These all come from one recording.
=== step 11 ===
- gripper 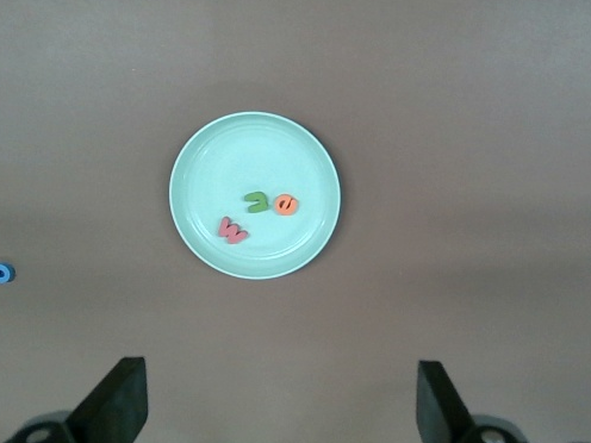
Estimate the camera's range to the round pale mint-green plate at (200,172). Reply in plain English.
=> It's about 546 millimeters away.
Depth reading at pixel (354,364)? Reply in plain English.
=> The camera is 609 millimeters from pixel (354,364).
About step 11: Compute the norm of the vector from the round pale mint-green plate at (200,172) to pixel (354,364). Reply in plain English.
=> Straight line: 317 millimeters.
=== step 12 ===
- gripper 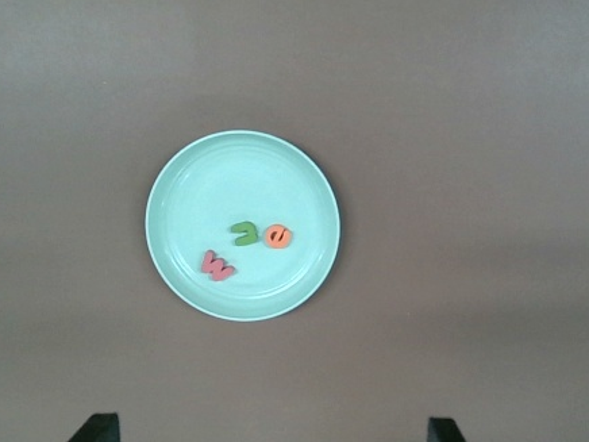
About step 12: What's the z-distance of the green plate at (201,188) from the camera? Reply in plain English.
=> Close to 547 millimeters.
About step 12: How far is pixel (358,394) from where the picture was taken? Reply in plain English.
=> Around 589 millimeters.
